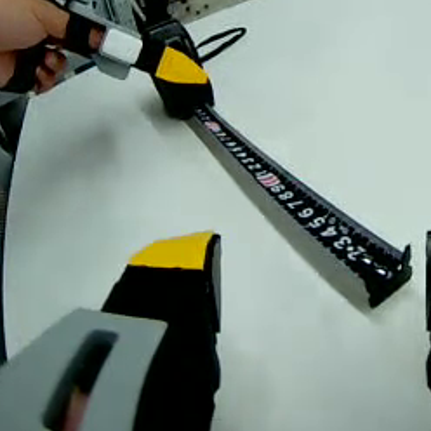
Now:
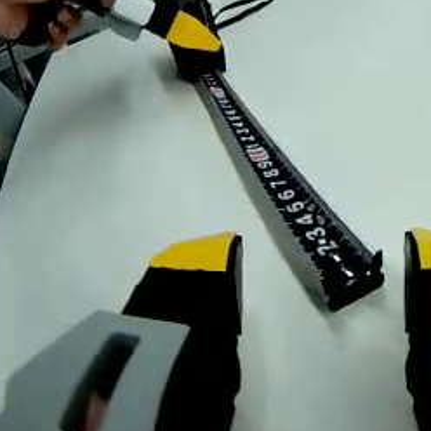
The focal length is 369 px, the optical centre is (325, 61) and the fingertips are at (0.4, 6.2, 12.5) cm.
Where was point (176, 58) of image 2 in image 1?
[162, 95]
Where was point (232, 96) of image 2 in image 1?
[227, 128]
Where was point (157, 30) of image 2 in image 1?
[145, 67]
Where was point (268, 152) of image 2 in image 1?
[278, 176]
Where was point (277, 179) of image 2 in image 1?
[293, 200]
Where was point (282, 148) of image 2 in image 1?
[291, 172]
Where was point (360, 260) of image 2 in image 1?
[390, 258]
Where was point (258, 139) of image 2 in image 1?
[264, 166]
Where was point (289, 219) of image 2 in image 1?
[315, 234]
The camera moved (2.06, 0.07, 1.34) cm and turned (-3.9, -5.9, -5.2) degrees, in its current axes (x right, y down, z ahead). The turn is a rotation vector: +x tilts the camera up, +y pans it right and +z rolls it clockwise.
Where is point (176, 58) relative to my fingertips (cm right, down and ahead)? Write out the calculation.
Same point in image 1: (162, 95)
Lens distortion: too large to triangulate
Depth by eye ≈ 32.8 cm
Right of the camera ≈ -14.1 cm
Down from the camera ≈ -0.3 cm
Offset = (right, down, depth) − fingertips = (-14.1, -0.3, 32.8) − (0.4, 6.2, 12.5) = (-14.5, -6.5, 20.3) cm
Between the fingers? no
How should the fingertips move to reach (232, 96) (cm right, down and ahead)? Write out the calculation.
Same point in image 1: (227, 128)
Lens distortion: small
With the camera's turn undone = (227, 128) rotated by (3.9, 5.9, 5.2) degrees = (263, 94)
Parallax in x = 263 − 232 = 31 px
Pixels from centre = 263 − 325 = -62 px
Depth = (focal length × move right − pixels from centre × move ahead) / parallax = (369 × 2.06 − (-62) × 1.34) / 31 = (760.14 − (-83.08)) / 31 = 843.22 / 31 = 27.2 cm
Right of the camera ≈ -7.1 cm
Down from the camera ≈ 2.6 cm
Offset = (right, down, depth) − fingertips = (-7.1, 2.6, 27.2) − (0.4, 6.2, 12.5) = (-7.5, -3.6, 14.7) cm
Between the fingers? no
